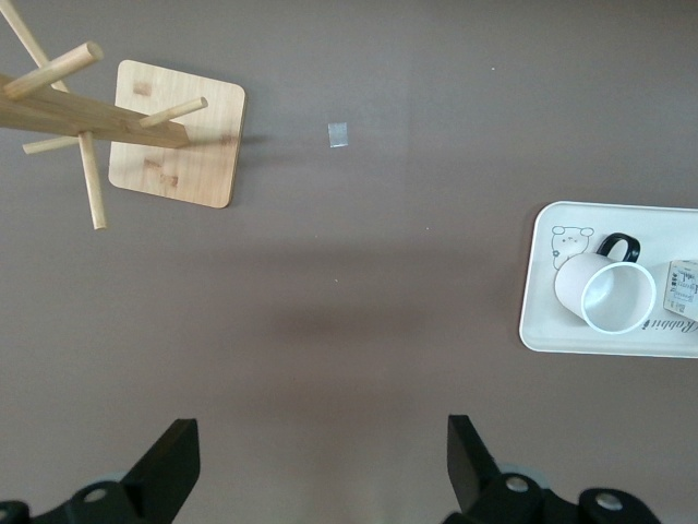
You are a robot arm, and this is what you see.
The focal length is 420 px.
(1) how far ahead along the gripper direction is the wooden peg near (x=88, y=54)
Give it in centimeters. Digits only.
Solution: 7.5
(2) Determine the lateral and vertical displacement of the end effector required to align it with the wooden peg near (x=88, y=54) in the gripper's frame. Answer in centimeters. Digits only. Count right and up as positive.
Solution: (-13.1, 17.0)
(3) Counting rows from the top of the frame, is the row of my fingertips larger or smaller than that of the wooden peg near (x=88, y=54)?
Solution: larger
